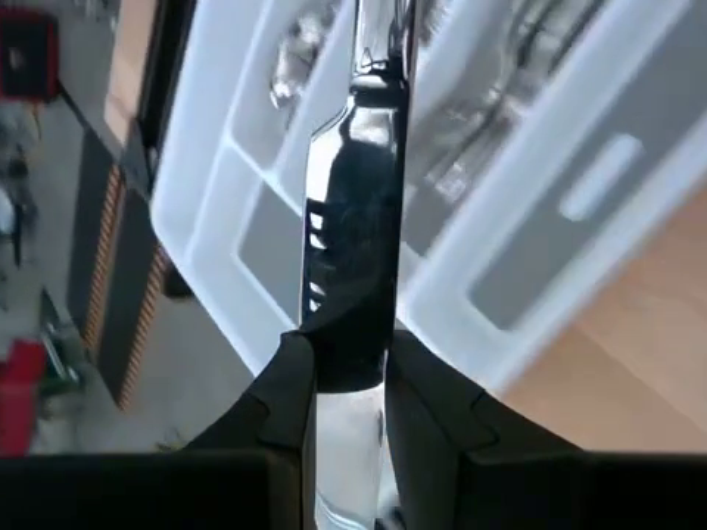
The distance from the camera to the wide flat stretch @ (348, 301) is 9.6 centimetres.
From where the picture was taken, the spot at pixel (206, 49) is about 33.2 centimetres away.
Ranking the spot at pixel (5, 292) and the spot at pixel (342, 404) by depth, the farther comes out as the spot at pixel (5, 292).
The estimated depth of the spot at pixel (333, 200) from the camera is 9.4 centimetres.
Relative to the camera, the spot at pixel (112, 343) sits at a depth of 286.0 centimetres.
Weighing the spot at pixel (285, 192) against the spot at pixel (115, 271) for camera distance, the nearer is the spot at pixel (285, 192).
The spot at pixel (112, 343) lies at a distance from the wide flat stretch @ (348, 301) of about 318.6 centimetres.
